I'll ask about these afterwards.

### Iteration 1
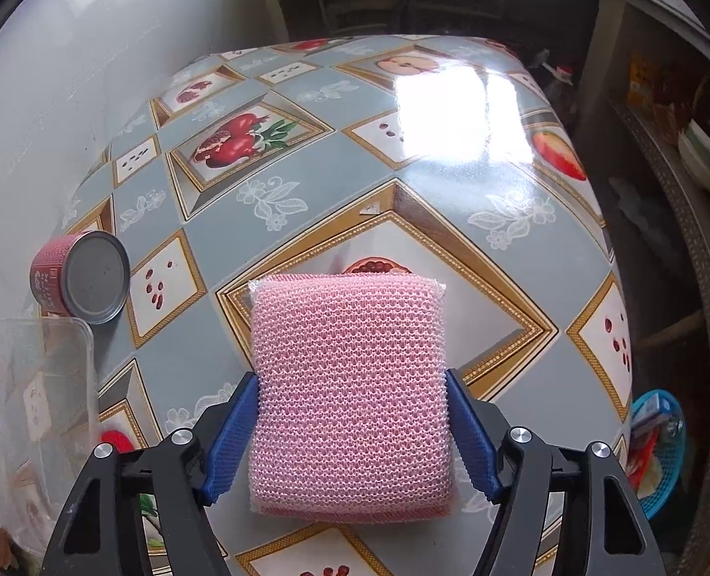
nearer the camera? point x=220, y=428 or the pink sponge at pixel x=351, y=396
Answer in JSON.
{"result": "point x=220, y=428"}

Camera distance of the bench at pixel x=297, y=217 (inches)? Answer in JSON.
{"result_in": 7.1}

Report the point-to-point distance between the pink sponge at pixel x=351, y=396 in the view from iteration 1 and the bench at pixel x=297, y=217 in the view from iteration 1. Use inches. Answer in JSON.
{"result_in": 4.7}


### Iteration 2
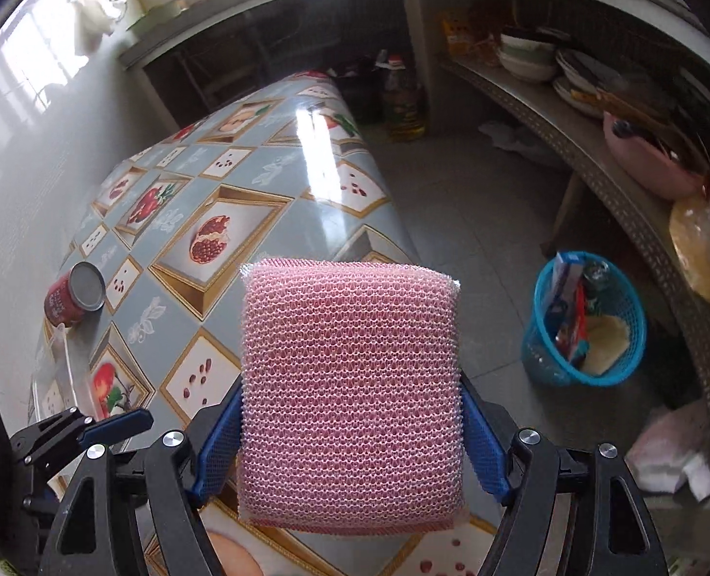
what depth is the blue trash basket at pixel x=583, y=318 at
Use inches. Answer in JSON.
{"result_in": 14.4}


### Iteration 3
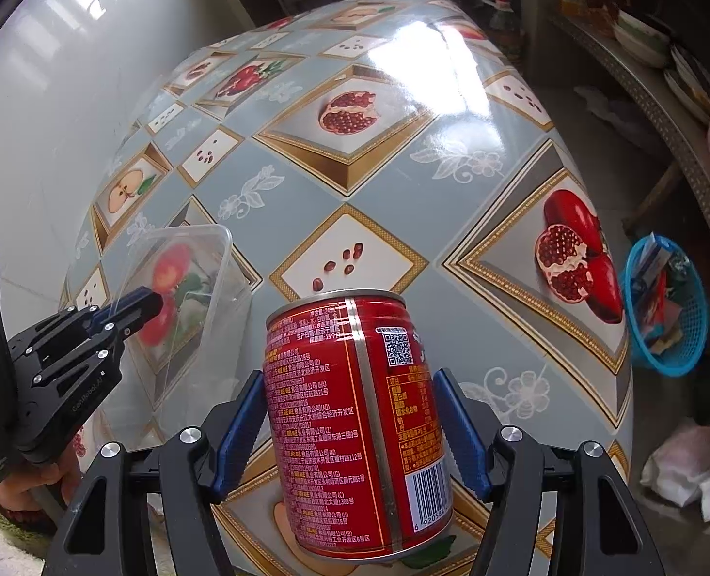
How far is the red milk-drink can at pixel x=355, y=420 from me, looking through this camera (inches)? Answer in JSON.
{"result_in": 3.1}

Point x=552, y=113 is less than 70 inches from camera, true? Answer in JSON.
{"result": true}

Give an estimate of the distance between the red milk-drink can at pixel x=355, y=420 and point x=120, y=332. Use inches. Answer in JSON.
{"result_in": 6.4}

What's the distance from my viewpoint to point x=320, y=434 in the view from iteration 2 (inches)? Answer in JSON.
{"result_in": 3.3}

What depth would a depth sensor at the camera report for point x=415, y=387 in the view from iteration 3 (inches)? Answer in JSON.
{"result_in": 3.5}

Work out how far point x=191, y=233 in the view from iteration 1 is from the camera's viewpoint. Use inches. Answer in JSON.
{"result_in": 7.5}

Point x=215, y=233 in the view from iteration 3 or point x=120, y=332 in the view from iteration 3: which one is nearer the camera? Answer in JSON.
{"result": "point x=120, y=332 in the view from iteration 3"}

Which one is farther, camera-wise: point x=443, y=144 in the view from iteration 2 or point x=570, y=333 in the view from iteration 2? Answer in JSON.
{"result": "point x=443, y=144 in the view from iteration 2"}

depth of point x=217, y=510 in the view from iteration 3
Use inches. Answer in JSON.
{"result_in": 5.4}

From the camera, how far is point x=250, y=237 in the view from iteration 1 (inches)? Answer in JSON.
{"result_in": 7.1}

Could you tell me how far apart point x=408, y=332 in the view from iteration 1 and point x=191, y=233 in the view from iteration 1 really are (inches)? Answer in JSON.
{"result_in": 6.7}

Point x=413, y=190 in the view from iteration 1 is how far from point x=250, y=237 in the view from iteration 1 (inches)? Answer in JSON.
{"result_in": 4.2}

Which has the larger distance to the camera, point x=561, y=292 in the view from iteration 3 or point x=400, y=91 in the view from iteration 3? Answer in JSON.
{"result": "point x=400, y=91 in the view from iteration 3"}

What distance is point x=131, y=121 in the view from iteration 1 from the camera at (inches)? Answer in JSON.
{"result_in": 11.9}

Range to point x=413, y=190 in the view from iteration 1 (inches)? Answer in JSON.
{"result_in": 7.0}

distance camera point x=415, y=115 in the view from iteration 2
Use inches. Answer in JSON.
{"result_in": 37.0}

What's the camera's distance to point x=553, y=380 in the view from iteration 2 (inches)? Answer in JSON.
{"result_in": 17.5}

